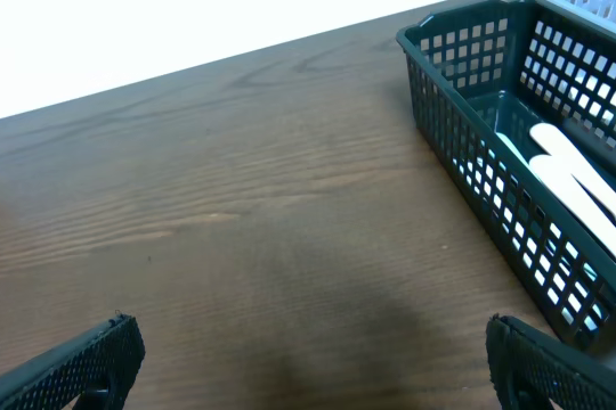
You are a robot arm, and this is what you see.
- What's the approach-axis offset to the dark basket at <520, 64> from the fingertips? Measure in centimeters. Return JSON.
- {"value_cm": 29.3}
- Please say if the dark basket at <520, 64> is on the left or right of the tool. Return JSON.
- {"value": "right"}
